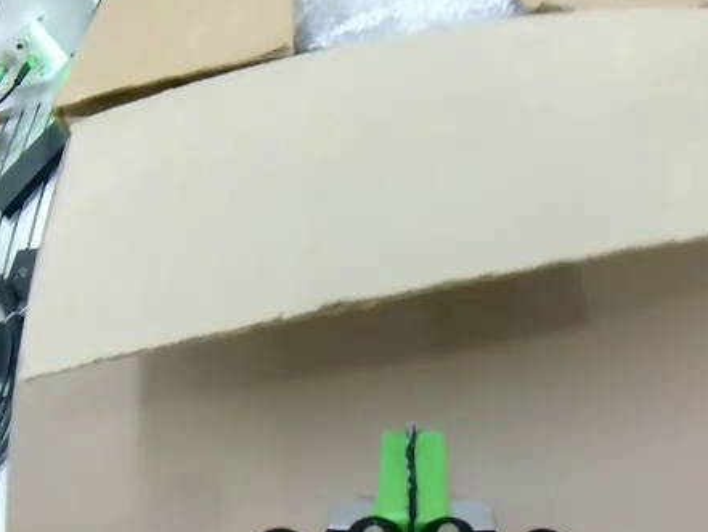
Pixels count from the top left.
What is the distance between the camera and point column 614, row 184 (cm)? 17.3
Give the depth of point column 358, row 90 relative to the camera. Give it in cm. 21.6
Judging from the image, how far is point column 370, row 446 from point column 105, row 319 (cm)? 12.9
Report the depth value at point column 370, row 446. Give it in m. 0.247
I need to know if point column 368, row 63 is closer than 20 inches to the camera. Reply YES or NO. YES
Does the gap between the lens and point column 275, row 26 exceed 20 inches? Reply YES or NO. NO
